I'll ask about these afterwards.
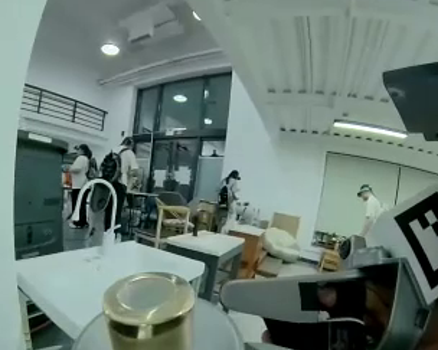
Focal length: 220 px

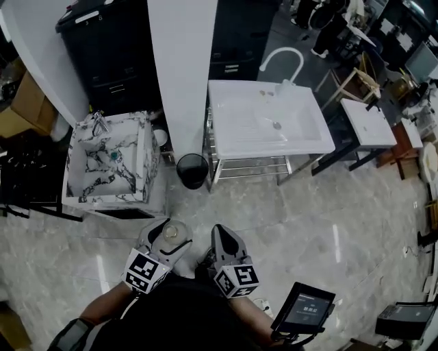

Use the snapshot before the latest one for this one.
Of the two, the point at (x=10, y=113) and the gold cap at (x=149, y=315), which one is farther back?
The point at (x=10, y=113).
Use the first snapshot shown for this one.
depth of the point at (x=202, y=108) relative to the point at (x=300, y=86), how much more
About 3.04 m.
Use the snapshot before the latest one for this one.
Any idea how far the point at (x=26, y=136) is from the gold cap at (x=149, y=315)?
About 1.02 m.
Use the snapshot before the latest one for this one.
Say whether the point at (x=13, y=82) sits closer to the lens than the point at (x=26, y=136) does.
Yes.
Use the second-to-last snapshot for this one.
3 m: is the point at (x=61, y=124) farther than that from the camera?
Yes.
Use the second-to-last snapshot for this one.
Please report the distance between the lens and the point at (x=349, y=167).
About 4.87 m.
